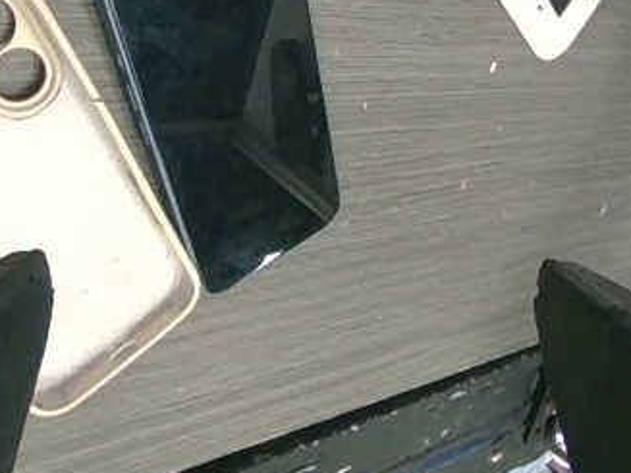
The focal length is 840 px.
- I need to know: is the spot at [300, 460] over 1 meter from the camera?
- No
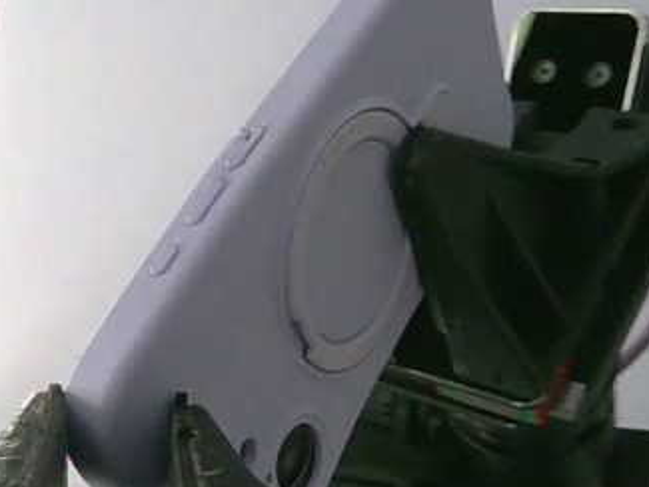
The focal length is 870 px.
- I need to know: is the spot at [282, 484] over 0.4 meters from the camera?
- No
